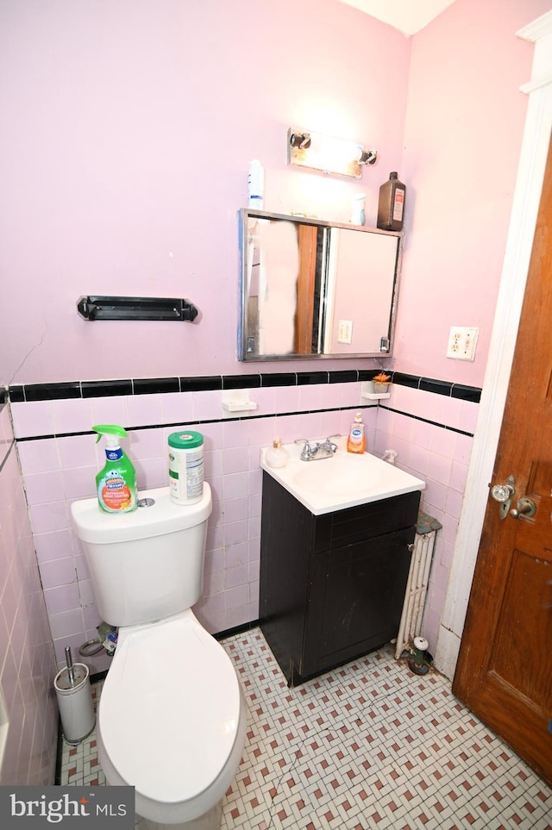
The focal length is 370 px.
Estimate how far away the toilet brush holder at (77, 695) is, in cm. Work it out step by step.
Opposite edges: (67, 647), (80, 742)
Real span across the view ≈ 31.8 cm
Span in the image = sqrt((80 - 67)^2 + (742 - 647)^2) = 96 px
Distance from the camera = focal length * real span / span in the image = 370 * 31.8 / 96 = 122.6 cm
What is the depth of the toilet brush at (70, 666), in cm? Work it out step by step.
Opposite edges: (67, 646), (72, 686)
Real span across the view ≈ 13.2 cm
Span in the image = sqrt((72 - 67)^2 + (686 - 646)^2) = 40 px
Distance from the camera = focal length * real span / span in the image = 370 * 13.2 / 40 = 122.1 cm
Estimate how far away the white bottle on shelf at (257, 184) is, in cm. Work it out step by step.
Opposite edges: (256, 160), (256, 209)
Real span across the view ≈ 16.2 cm
Span in the image = 209 - 160 = 49 px
Distance from the camera = focal length * real span / span in the image = 370 * 16.2 / 49 = 122.3 cm
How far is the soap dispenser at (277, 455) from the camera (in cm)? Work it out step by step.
Opposite edges: (277, 438), (276, 468)
Real span across the view ≈ 11.7 cm
Span in the image = sqrt((277 - 276)^2 + (468 - 438)^2) = 30 px
Distance from the camera = focal length * real span / span in the image = 370 * 11.7 / 30 = 144.3 cm
